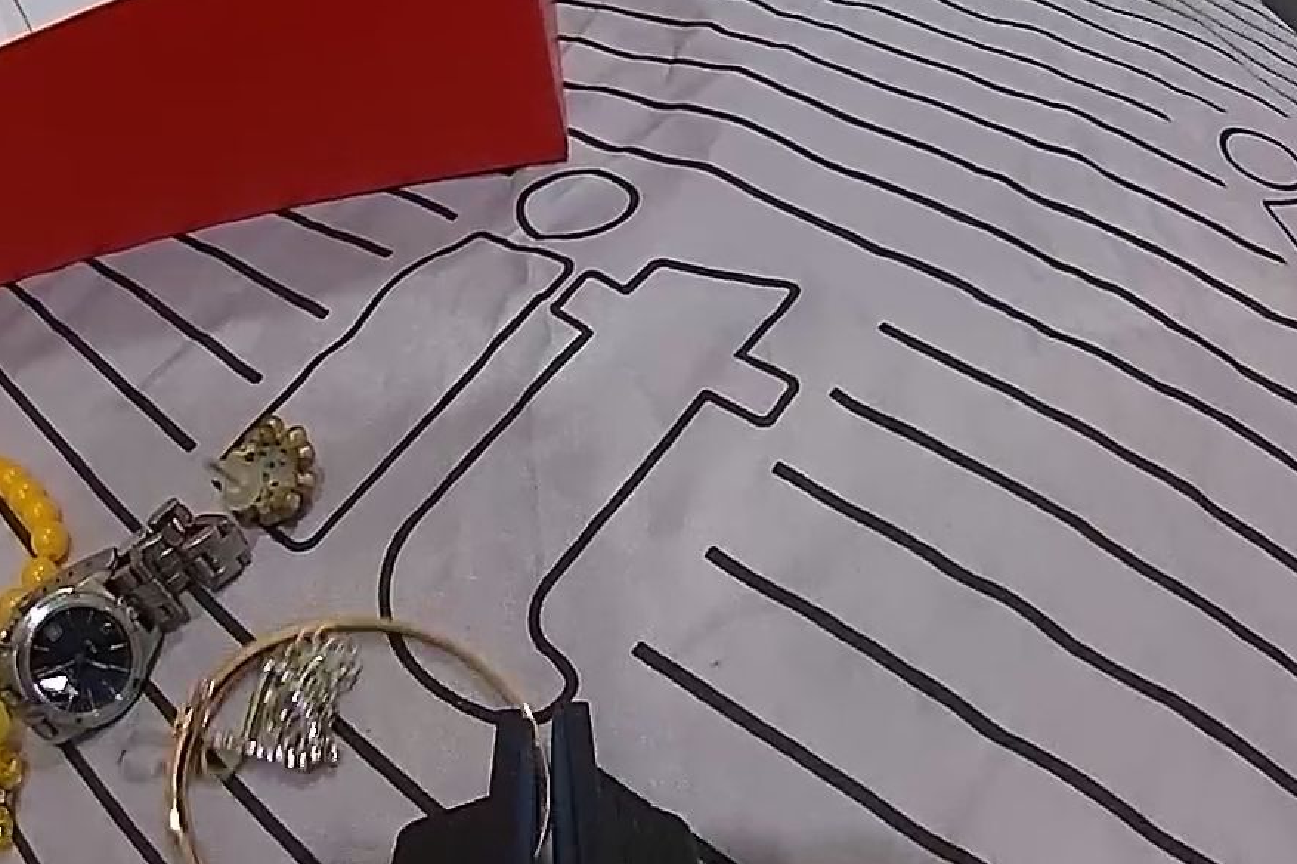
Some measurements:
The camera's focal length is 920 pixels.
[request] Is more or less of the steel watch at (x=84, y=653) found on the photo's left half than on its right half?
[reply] More
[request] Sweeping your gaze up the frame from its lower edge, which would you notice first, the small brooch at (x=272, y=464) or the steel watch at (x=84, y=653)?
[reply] The steel watch
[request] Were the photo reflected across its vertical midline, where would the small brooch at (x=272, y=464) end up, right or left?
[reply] Right
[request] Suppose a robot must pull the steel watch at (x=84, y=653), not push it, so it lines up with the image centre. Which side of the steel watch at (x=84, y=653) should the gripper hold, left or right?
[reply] Right
